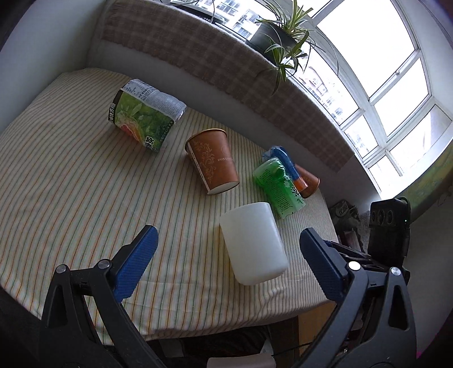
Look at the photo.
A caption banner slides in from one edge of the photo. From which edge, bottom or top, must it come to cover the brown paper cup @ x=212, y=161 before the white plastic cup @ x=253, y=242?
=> top
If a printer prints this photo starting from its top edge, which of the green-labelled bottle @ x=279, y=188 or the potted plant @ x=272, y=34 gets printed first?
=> the potted plant
